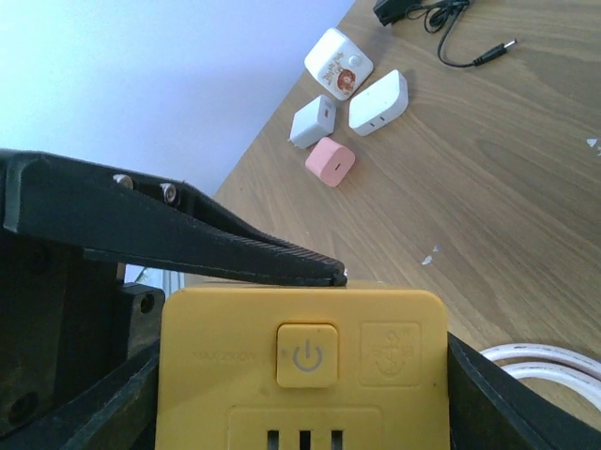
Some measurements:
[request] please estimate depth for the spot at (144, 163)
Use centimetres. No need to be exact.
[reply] 66cm.
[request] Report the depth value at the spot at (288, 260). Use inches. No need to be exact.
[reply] 4in.
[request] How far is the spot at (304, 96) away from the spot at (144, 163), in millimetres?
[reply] 320mm.
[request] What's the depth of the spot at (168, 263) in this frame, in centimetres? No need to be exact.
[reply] 8cm.
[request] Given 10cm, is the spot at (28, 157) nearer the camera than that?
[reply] Yes.
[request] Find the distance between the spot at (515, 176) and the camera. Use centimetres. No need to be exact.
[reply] 25cm.
